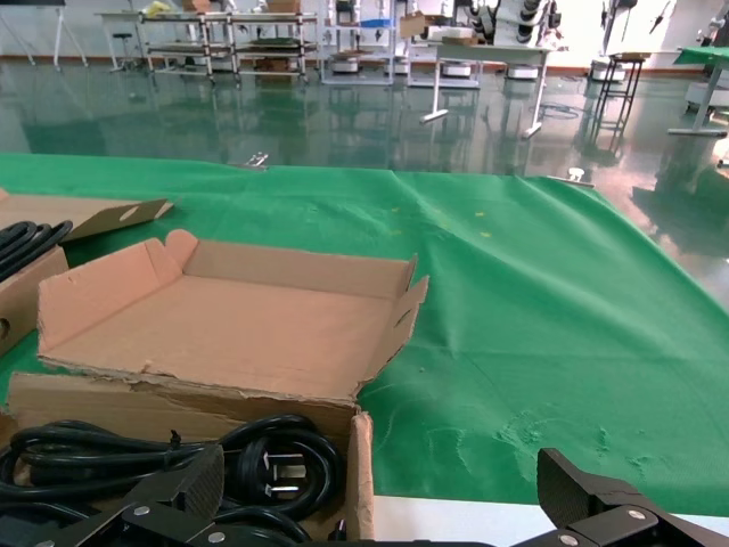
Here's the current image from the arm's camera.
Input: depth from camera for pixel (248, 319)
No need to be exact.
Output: Around 0.4 m.
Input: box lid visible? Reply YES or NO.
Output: YES.
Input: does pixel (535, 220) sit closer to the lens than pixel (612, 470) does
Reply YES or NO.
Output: NO.
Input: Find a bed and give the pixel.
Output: I don't see a bed.
